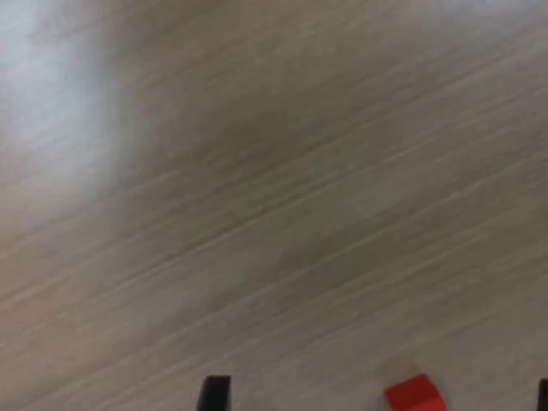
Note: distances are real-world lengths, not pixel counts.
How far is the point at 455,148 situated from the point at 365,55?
0.071m

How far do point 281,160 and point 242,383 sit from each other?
5.00 inches

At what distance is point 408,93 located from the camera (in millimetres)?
281

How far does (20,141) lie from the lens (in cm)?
27.2

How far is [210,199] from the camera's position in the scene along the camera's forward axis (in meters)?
0.282

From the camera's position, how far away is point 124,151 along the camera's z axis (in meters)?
0.276

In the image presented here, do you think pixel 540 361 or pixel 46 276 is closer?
pixel 46 276

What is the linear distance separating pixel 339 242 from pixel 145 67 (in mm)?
139

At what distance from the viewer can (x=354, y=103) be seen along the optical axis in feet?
0.919

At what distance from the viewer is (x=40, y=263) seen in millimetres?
281

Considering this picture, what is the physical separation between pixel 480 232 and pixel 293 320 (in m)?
0.115

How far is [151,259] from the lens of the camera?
28.4 cm

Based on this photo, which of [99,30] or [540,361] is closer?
[99,30]

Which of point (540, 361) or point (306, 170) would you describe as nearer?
point (306, 170)

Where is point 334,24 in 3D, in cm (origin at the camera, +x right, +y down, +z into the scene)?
(3.2, -9.5, 27.4)

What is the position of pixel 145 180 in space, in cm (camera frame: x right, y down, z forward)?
(-6.8, -1.4, 27.9)

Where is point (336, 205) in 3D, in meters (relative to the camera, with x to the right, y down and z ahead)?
(0.035, -0.001, 0.286)

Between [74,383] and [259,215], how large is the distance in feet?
0.451

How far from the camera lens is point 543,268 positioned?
29.8 cm

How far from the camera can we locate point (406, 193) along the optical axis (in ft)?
0.945

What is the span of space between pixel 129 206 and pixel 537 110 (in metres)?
0.226
